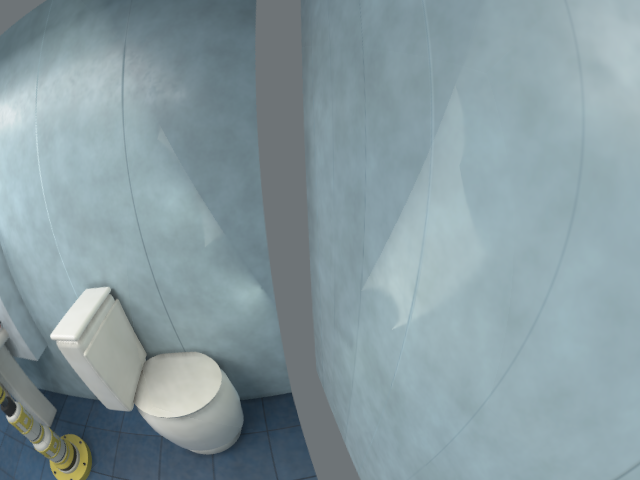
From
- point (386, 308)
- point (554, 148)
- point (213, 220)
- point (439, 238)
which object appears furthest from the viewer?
point (213, 220)

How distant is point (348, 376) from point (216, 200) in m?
0.869

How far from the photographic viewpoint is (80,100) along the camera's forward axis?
55.2cm

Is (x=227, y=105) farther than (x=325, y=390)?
No

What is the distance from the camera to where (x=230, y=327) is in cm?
113.3

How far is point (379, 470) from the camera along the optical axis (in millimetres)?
612

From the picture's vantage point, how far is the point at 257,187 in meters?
0.934

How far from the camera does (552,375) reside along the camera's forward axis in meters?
0.146

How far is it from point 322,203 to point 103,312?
107.9 cm

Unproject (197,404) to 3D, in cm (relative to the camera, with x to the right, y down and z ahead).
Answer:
(-54.1, 72.7, 82.6)

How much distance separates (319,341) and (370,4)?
1485 millimetres

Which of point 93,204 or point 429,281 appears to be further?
point 93,204

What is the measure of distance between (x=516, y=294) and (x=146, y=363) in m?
1.527

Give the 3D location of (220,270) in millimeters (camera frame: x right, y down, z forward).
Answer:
(-435, 133, 1014)

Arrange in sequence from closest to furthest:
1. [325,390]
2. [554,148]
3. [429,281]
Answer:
[554,148] → [429,281] → [325,390]

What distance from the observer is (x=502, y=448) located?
18.4 centimetres

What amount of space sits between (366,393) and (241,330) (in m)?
0.724

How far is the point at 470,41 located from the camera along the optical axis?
0.613ft

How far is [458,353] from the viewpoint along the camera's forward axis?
0.301 m

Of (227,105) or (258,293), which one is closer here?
(227,105)

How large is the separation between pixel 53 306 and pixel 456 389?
1.816m

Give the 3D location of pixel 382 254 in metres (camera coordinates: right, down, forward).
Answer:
(0.133, 0.031, 0.514)

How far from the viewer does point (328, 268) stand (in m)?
0.953
